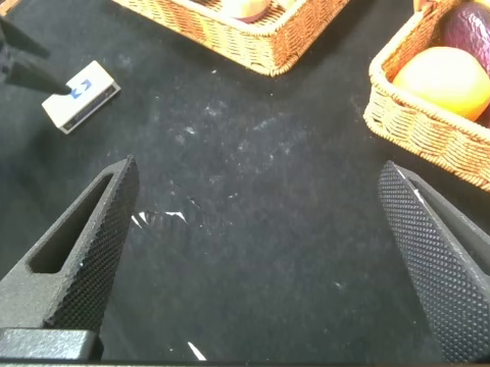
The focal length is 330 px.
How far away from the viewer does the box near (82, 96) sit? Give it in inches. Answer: It's about 17.6 inches away.
